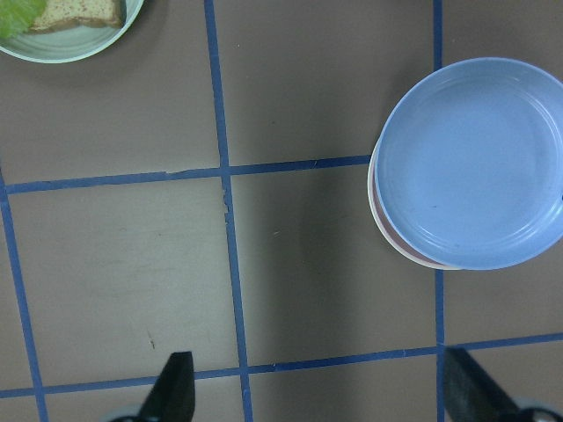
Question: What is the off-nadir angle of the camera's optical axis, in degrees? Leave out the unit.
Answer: 12

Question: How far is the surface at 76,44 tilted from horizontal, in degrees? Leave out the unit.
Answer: 16

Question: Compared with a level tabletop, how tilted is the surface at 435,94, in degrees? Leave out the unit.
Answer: 22

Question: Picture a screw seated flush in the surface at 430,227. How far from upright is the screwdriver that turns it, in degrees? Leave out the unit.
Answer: 7

